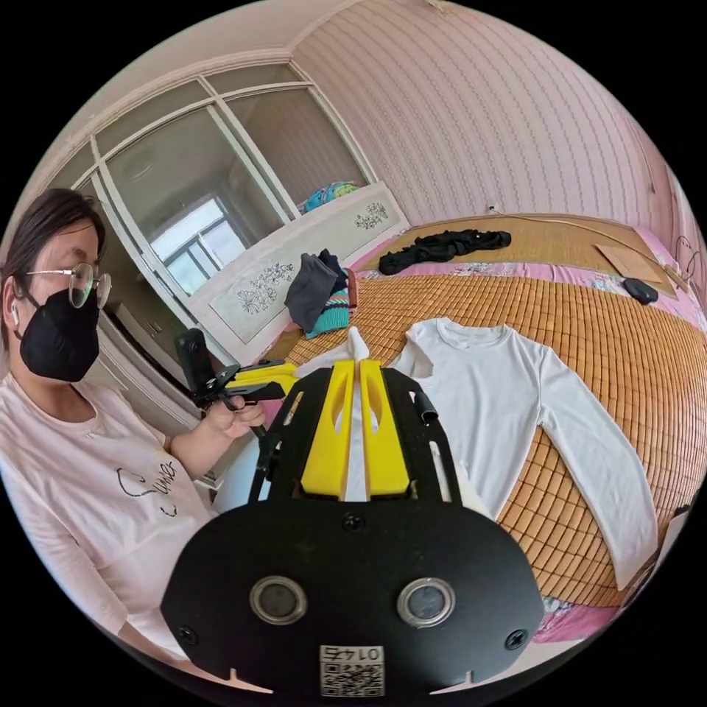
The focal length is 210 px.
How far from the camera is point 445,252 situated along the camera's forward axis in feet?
3.062

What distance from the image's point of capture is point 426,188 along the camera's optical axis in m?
1.335

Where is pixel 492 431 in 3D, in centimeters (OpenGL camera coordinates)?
(29.1, -15.1, -36.7)

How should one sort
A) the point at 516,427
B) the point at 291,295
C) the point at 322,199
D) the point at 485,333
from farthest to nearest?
the point at 322,199 > the point at 291,295 > the point at 485,333 > the point at 516,427

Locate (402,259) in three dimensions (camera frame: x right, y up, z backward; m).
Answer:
(0.275, 0.591, -1.108)

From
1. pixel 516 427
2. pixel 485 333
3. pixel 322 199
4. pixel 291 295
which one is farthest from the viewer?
pixel 322 199

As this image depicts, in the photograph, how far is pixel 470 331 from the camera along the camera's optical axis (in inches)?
21.19

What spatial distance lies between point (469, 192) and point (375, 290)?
1213mm

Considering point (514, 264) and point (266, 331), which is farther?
point (266, 331)

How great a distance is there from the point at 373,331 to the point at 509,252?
0.782 meters

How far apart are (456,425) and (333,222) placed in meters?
1.555

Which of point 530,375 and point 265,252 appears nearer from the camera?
point 530,375

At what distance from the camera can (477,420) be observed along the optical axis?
392mm

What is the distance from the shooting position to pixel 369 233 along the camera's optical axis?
60.20 inches

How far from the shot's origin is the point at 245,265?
108.6 cm

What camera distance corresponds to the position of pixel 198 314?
3.262 ft

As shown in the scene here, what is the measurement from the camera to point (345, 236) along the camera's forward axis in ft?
4.687

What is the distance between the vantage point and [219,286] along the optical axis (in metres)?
1.028

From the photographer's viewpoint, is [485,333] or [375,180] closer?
[485,333]

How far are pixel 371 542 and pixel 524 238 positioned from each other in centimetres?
133.6

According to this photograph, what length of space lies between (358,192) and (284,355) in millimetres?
1452

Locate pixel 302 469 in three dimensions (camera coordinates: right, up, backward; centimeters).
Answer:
(-1.8, -3.6, -6.2)

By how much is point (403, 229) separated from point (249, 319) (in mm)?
1560
